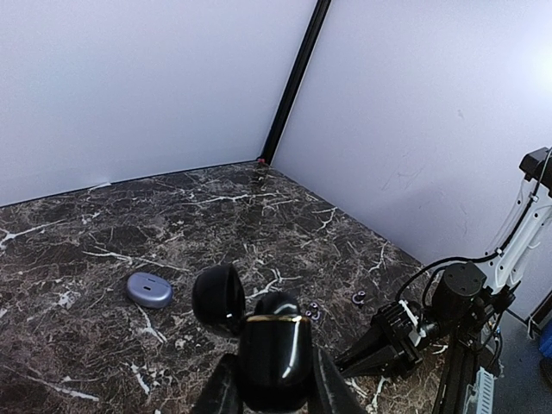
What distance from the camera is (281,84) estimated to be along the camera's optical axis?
874mm

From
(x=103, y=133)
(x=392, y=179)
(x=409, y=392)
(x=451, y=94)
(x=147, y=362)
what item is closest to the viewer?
(x=147, y=362)

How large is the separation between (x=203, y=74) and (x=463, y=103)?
25.84 inches

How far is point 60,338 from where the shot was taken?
258 millimetres

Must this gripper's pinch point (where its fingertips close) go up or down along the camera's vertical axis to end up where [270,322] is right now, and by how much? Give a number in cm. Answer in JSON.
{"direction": "up", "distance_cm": 2.3}

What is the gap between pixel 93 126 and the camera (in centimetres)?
48.8

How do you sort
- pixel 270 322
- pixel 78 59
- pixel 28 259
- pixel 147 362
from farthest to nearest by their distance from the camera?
pixel 78 59 → pixel 28 259 → pixel 147 362 → pixel 270 322

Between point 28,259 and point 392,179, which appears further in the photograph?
point 392,179

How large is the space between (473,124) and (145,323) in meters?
0.82

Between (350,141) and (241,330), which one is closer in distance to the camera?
(241,330)

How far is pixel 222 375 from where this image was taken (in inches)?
3.01

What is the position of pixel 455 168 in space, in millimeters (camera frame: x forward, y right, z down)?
(671, 494, -105)

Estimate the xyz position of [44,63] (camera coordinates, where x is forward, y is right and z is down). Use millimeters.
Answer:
(346, -367, -237)

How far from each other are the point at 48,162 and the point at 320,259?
56.4cm

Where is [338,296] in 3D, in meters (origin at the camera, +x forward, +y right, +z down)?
(0.495, 0.122, 0.154)

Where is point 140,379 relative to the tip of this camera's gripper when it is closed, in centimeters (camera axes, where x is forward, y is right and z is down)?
(16.9, -14.1, 13.1)

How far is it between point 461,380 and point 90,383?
0.55m

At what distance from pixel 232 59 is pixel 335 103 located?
0.34 meters

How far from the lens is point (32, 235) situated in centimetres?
36.0

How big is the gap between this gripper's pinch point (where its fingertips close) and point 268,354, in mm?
26

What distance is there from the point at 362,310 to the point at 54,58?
0.68 metres

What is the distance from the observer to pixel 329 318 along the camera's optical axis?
44.1 cm

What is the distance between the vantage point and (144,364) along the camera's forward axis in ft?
0.92

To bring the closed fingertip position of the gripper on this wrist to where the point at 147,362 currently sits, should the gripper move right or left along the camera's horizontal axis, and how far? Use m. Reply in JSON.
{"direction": "left", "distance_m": 0.139}

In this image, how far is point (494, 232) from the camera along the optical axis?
24.77 inches

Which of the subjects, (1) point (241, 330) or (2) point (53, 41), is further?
(2) point (53, 41)

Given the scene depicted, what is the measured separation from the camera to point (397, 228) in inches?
31.77
